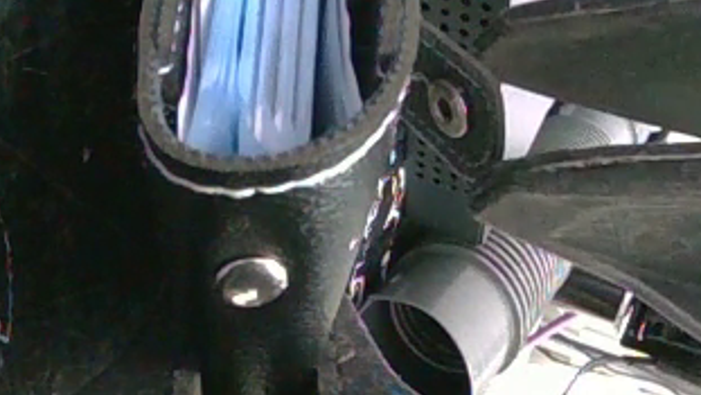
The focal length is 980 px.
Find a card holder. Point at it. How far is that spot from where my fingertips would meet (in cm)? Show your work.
Where the fingertips would meet: pixel (259, 304), depth ≈ 14.9 cm
Card holder: pixel (262, 213), depth ≈ 8.6 cm
Ahead = object depth - fingertip depth = 8.6 - 14.9 = -6.3 cm
Right of the fingertips ≈ 0.1 cm
Down from the fingertips ≈ -1.5 cm
Distance = sqrt(ahead^2 + right^2 + down^2) = sqrt((-6.3)^2 + 0.1^2 + (-1.5)^2) = 6.5 cm
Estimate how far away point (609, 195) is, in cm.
13.6
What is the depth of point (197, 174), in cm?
8.4
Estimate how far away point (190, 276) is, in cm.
9.5
